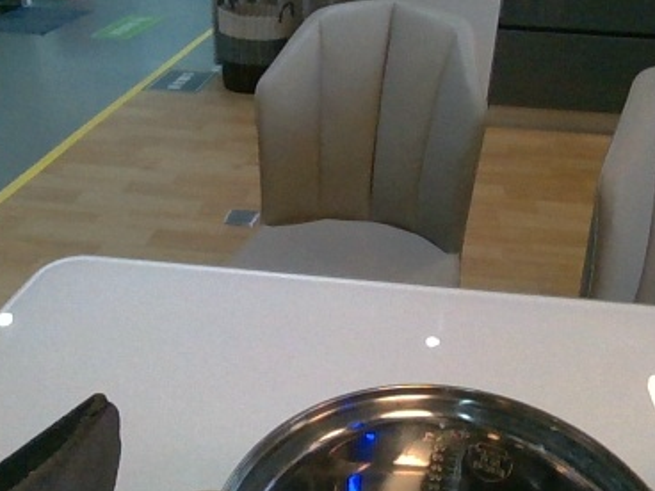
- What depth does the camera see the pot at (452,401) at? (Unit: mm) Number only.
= 423
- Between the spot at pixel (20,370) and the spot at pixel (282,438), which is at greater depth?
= spot at pixel (20,370)
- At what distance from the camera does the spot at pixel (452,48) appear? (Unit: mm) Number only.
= 1382
